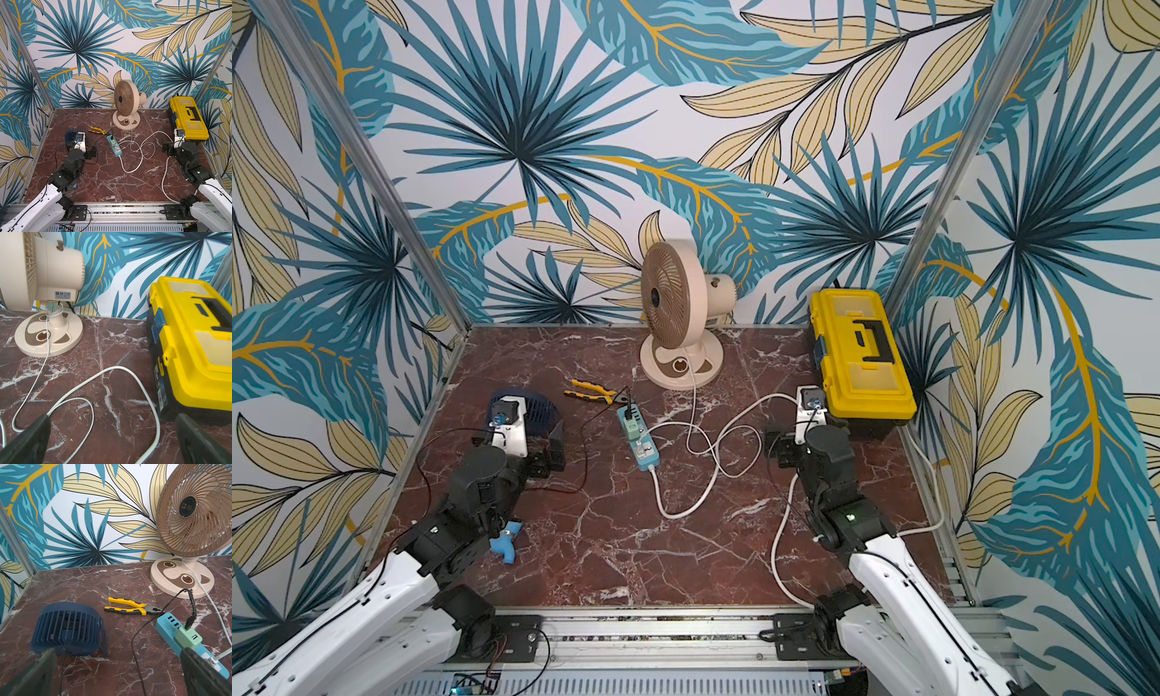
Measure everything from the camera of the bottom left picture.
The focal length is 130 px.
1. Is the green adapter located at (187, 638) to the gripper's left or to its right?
right
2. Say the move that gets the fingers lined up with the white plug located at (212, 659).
right by 19.2 cm / down by 16.7 cm
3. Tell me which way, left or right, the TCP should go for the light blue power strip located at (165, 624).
right
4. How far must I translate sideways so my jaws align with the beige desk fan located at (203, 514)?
right by 20.5 cm
